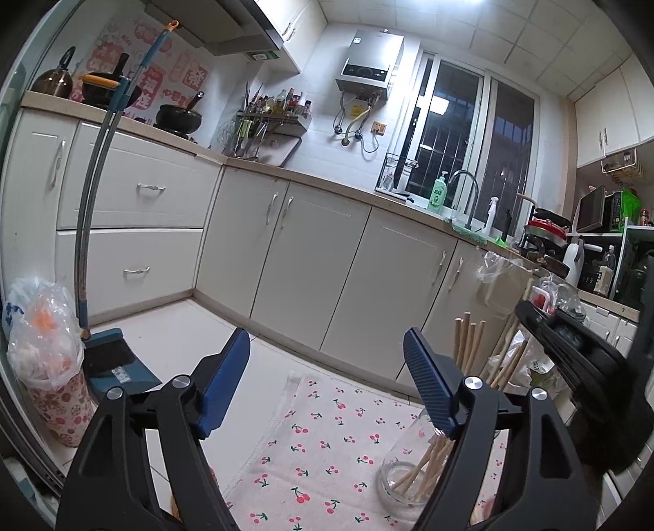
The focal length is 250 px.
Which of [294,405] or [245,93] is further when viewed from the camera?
[245,93]

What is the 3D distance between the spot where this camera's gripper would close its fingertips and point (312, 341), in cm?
107.2

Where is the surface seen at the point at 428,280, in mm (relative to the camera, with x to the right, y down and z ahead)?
(428, 59, 979)

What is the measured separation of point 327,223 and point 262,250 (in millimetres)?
344

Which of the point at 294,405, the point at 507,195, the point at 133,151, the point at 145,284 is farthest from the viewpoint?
the point at 507,195

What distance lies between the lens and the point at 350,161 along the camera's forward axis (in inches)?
64.24

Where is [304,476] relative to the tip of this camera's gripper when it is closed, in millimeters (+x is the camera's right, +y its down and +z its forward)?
(-20, 176, 55)

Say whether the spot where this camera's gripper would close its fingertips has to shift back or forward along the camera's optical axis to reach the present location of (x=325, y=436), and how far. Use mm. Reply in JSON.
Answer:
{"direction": "forward", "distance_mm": 121}

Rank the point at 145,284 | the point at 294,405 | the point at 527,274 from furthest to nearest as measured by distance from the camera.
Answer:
the point at 145,284
the point at 527,274
the point at 294,405

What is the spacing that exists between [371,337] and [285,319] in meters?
0.41

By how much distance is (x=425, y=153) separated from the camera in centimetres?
161.3

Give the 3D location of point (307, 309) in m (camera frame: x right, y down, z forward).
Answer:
(-0.080, 0.197, 1.140)

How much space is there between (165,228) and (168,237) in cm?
5.3

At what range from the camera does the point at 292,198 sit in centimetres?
110.8

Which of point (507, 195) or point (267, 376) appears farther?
point (507, 195)

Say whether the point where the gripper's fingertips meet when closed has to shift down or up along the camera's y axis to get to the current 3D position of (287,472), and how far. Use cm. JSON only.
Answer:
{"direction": "down", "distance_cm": 16.9}

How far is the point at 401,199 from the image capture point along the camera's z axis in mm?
1574

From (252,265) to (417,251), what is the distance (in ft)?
2.52

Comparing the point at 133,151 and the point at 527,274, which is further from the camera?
the point at 527,274

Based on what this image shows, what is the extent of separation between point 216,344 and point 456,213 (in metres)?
1.68

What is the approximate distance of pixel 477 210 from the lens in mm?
1553

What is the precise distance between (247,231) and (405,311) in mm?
823

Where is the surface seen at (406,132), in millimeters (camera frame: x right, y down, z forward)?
(580, -954, 1561)

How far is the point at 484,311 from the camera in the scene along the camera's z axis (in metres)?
0.92

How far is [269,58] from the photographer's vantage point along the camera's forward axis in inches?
52.99

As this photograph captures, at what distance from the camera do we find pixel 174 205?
970 millimetres

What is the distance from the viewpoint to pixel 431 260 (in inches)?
38.42
